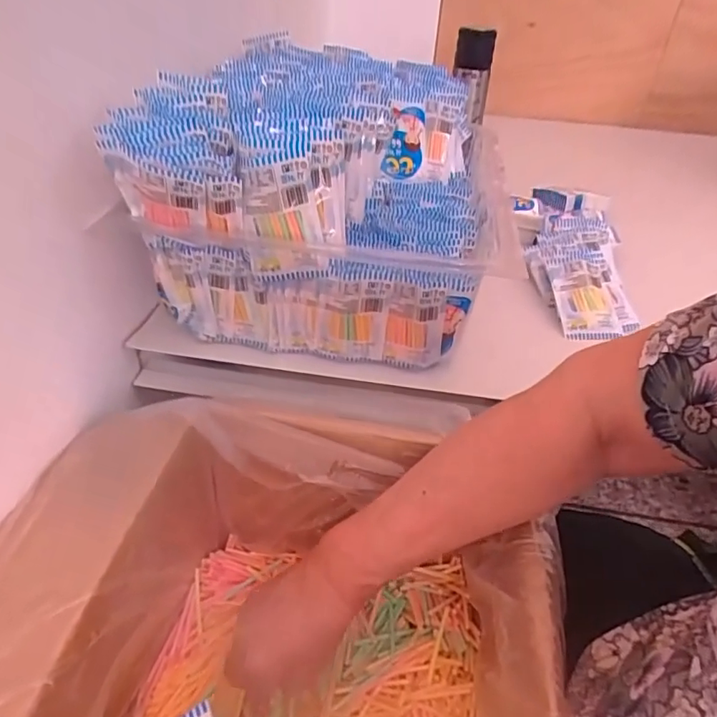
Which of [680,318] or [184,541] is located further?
[184,541]

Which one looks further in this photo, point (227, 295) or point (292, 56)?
point (292, 56)

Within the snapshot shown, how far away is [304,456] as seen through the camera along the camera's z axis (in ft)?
1.325

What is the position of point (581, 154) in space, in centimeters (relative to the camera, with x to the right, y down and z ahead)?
(56.7, -52.0, 135.5)

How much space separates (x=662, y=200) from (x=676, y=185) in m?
0.046

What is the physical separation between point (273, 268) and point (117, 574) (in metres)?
0.251

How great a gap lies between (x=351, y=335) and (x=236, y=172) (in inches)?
6.64

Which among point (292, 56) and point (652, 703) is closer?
point (652, 703)

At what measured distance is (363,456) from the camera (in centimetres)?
41.0

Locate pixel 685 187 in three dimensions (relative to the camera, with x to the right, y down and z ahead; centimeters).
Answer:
(87.6, -45.7, 142.4)

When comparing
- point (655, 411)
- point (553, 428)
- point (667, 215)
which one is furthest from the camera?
point (667, 215)

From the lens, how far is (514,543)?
1.168 ft

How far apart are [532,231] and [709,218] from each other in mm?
1034

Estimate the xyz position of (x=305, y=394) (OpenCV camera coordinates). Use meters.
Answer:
(-0.055, 0.037, 0.545)

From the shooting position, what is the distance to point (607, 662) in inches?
13.70

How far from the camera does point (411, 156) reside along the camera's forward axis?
0.615 meters

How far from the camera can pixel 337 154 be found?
421 millimetres

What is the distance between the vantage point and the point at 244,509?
45.4 cm

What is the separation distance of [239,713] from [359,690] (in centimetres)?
9.8

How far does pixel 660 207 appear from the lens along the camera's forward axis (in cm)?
146.0

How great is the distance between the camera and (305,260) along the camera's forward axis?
0.435 meters

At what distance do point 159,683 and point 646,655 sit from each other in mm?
353

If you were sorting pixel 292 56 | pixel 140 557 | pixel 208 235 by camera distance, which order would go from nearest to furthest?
pixel 140 557 < pixel 208 235 < pixel 292 56
